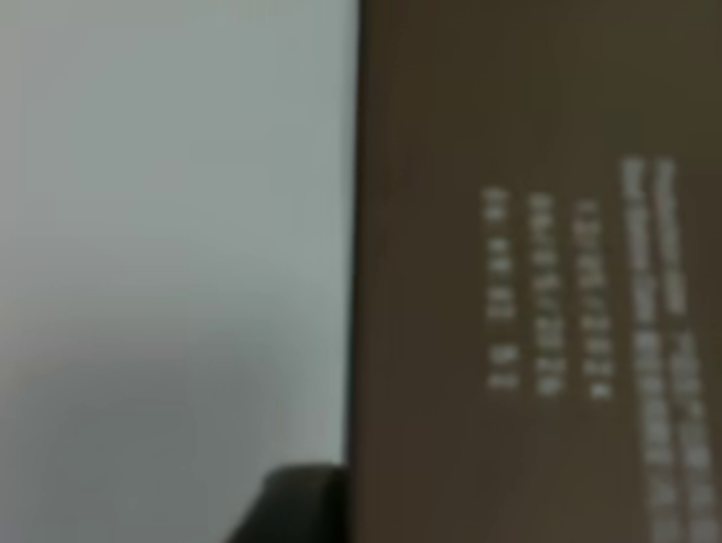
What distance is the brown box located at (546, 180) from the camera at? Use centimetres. Relative to the camera, the brown box located at (546, 180) sits at a depth of 11.0 cm.
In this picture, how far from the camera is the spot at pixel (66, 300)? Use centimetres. The z-distance from the camera to the spot at pixel (66, 300) is 28.2 cm.
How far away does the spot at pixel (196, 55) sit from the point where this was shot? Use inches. In camera coordinates, the spot at pixel (196, 55) has a depth of 12.0 in.
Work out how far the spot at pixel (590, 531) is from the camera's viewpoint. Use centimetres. Seen from the camera, the spot at pixel (590, 531) lies at a depth of 10.1 cm.
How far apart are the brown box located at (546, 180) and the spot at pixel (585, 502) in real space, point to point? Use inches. The vector from the brown box located at (546, 180) to the spot at pixel (585, 502) has a length of 0.9 in.
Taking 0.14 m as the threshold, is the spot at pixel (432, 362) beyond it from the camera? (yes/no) No
